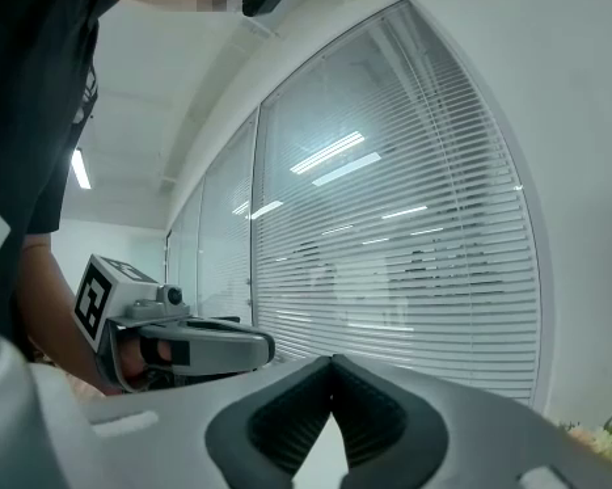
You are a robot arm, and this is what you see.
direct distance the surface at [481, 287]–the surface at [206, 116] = 3393 millimetres
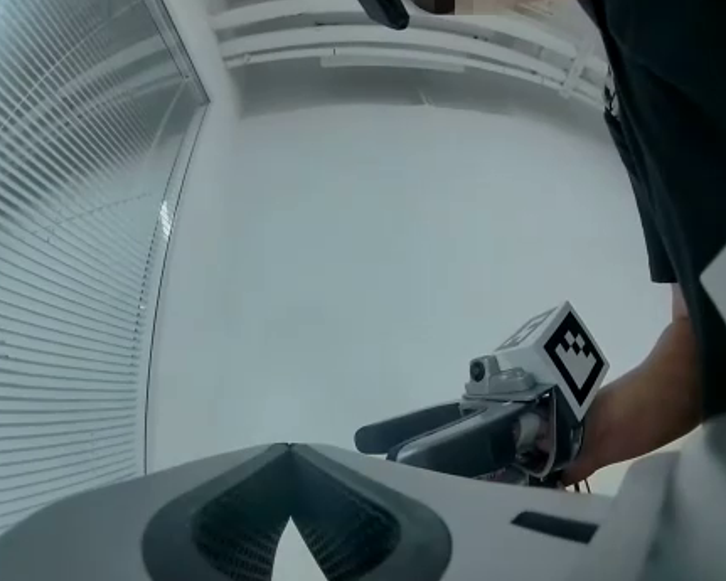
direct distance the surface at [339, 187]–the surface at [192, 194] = 609 millimetres
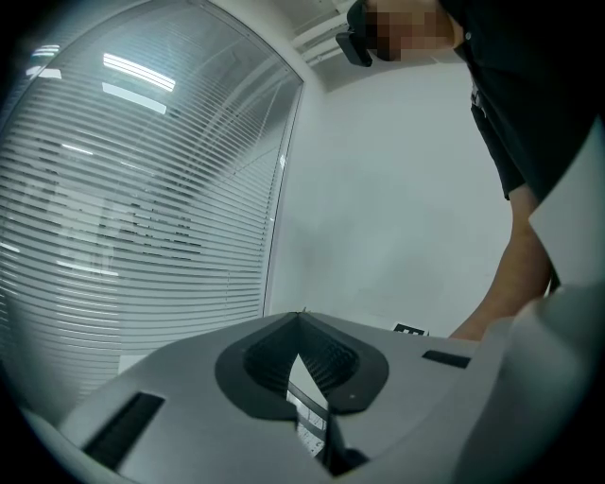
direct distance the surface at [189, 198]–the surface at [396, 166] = 835 millimetres
